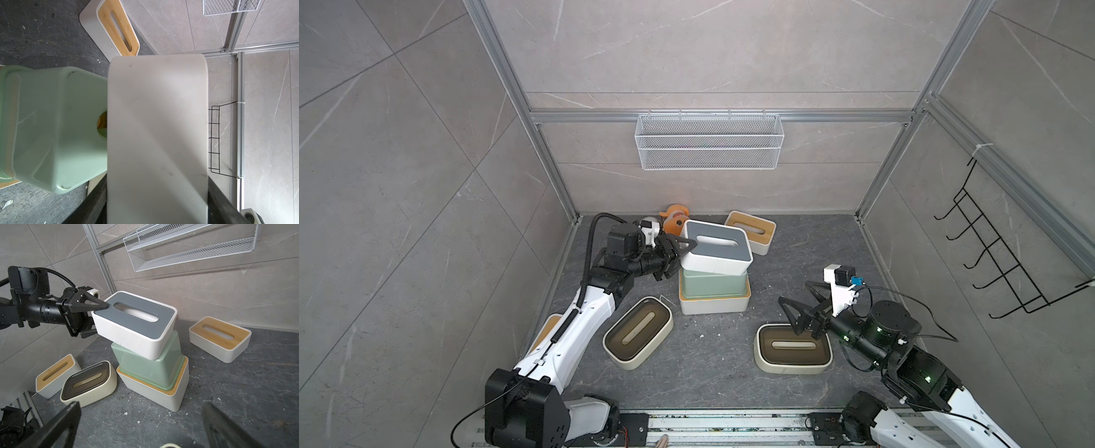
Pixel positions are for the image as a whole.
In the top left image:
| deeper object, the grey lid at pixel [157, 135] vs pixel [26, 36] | Pixel [26, 36]. |
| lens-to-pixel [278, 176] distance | 57.6 cm. |
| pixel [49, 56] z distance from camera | 26.7 cm. |
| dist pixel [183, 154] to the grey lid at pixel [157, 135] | 1.7 cm. |
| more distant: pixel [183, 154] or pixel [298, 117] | Pixel [298, 117]. |
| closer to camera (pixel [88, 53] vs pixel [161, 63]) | Pixel [161, 63]. |
